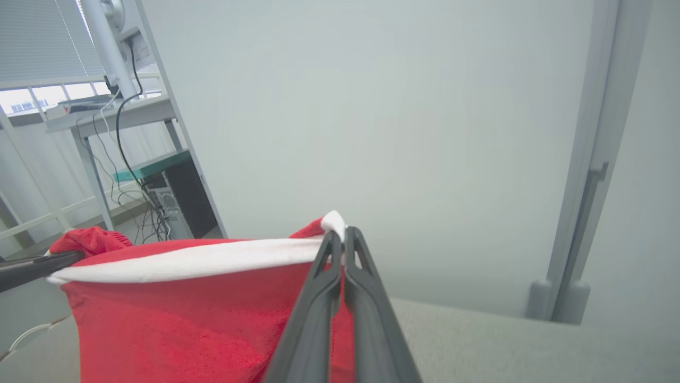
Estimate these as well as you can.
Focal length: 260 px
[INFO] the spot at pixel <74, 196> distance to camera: 178 centimeters.
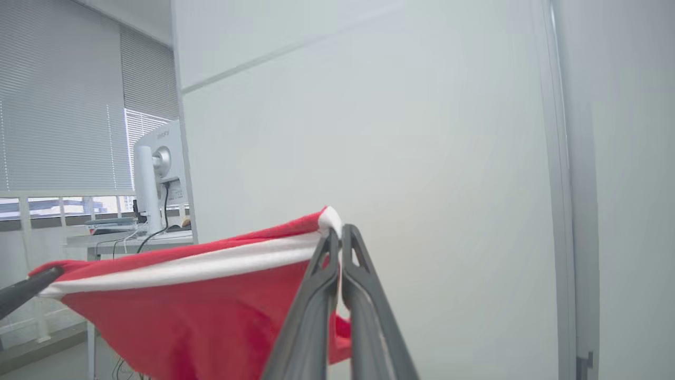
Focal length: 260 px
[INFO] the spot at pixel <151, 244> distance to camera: 98 centimeters.
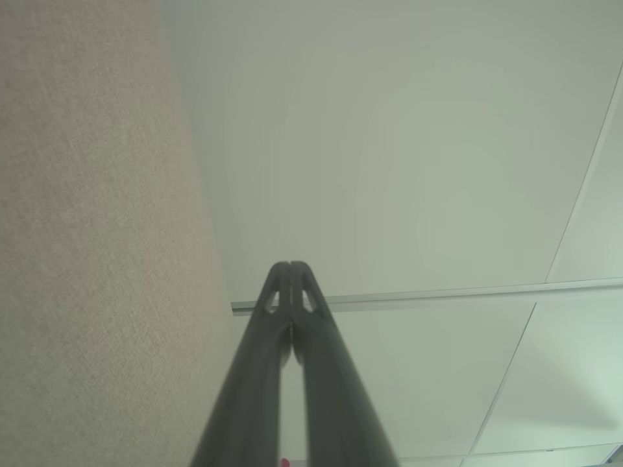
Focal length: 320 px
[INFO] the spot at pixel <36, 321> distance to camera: 16 centimeters.
